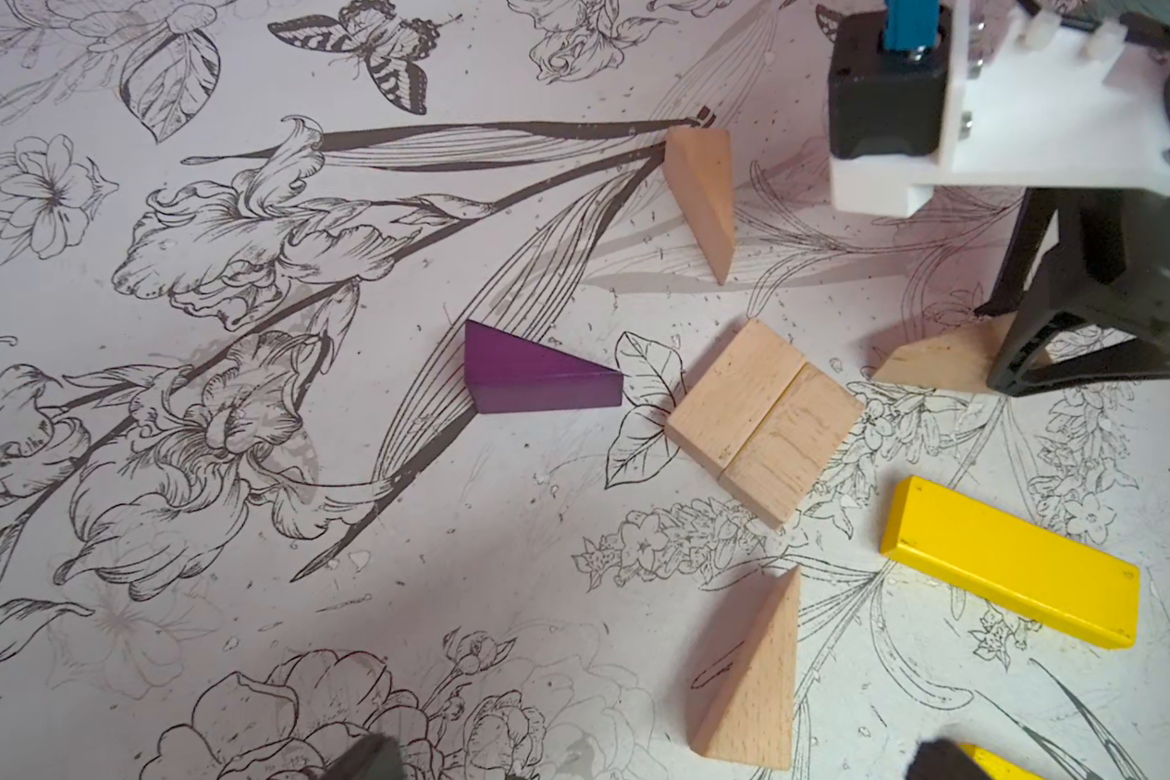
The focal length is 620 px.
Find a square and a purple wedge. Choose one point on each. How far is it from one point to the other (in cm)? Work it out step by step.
Square: at (776, 425), depth ~ 24.7 cm
Purple wedge: at (535, 366), depth ~ 23.2 cm
Difference in the image plane ~ 9.5 cm
Depth difference = 24.7 - 23.2 = 1.5 cm
Straight-line distance = sqrt(difference in the image plane**2 + depth difference**2) = sqrt(9.5**2 + 1.5**2) = 9.6 cm
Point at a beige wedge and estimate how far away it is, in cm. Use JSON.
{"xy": [751, 674], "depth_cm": 19.9}
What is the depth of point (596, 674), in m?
0.22
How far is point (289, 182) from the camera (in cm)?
28.8
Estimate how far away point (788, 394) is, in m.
0.25
